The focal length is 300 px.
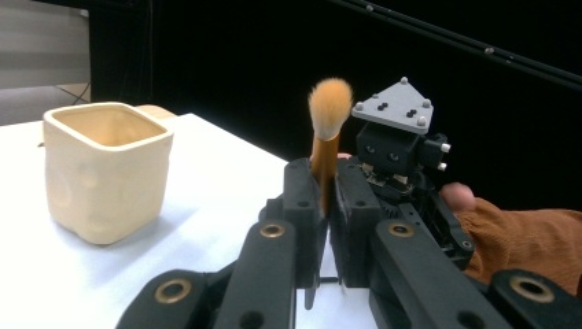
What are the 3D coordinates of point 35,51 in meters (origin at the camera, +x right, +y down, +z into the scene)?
(-1.137, -0.504, 1.311)

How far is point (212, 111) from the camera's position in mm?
1313

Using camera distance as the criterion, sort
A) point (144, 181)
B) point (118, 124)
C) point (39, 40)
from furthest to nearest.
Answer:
point (39, 40) → point (118, 124) → point (144, 181)

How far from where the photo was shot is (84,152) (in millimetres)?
233

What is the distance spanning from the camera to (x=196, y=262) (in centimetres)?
30.2

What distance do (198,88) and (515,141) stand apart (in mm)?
1211

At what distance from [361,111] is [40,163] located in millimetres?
374

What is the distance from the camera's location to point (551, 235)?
30.0 centimetres

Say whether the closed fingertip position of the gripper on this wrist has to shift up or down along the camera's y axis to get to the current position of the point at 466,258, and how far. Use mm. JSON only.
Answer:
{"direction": "down", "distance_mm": 49}

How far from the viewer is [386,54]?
99.4 centimetres

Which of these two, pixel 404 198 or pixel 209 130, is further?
pixel 209 130

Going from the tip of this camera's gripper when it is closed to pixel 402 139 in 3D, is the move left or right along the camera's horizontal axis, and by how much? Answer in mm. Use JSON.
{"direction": "right", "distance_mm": 70}

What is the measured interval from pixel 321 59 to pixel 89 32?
2.928 feet

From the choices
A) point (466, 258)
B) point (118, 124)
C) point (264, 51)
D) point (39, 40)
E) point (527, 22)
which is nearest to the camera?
point (466, 258)

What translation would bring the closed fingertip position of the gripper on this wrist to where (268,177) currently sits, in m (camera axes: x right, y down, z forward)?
(-0.048, 0.014, 0.387)

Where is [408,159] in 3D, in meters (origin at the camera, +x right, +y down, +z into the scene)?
(0.083, -0.004, 0.212)

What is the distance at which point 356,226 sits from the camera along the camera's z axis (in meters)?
0.077

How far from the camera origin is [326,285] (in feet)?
1.092

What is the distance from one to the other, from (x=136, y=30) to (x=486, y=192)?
1.493 metres

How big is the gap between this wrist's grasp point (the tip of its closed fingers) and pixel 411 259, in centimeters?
5.6

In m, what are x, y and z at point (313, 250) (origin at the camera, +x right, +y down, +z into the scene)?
(0.006, 0.022, 0.078)

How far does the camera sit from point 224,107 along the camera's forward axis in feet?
4.201

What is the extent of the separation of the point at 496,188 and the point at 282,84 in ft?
2.772

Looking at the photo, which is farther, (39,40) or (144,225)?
(39,40)

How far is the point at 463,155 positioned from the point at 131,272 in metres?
1.051

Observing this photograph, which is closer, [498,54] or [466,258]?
[466,258]

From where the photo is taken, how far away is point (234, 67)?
1205mm
